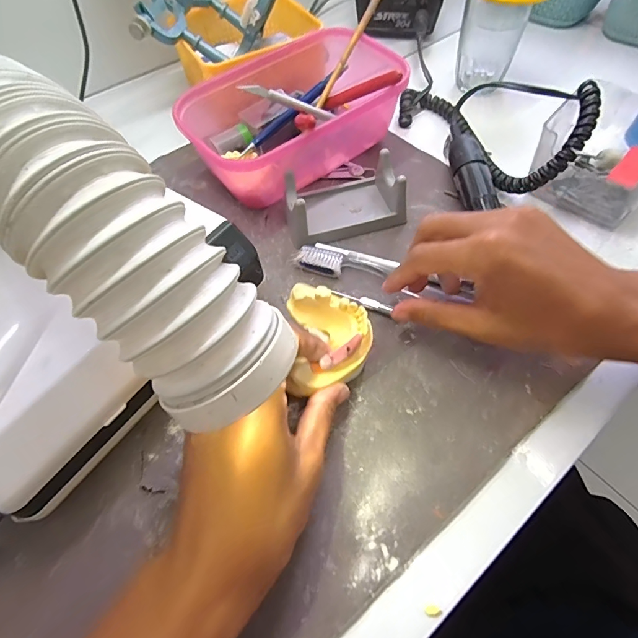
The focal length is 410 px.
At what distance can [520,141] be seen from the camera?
413 millimetres

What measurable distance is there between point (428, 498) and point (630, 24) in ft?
1.984

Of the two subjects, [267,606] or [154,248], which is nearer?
[154,248]

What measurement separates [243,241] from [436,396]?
0.159 m

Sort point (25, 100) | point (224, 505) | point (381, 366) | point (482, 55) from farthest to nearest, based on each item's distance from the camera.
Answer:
point (482, 55), point (381, 366), point (224, 505), point (25, 100)

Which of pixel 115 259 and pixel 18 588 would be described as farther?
pixel 18 588

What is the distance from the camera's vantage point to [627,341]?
0.223m

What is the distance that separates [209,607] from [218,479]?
50mm

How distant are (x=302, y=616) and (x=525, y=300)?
0.199 meters

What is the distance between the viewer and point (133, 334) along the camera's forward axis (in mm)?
148

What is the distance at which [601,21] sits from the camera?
0.526 meters

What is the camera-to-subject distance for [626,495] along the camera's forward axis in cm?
93.2

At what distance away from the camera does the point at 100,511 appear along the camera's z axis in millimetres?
238

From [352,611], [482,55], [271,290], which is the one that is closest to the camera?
[352,611]

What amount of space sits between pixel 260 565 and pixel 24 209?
165 millimetres

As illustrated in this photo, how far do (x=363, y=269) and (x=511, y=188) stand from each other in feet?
0.502

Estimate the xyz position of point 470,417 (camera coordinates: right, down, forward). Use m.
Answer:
(0.095, 0.062, 0.258)

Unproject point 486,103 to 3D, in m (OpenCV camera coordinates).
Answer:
(0.180, -0.232, 0.443)

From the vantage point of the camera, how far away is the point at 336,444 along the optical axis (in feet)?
0.825

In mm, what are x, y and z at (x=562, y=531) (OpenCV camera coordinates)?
(274, 239, 466)

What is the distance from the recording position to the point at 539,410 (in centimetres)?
26.0

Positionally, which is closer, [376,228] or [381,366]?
[381,366]

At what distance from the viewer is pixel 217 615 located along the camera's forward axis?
170mm
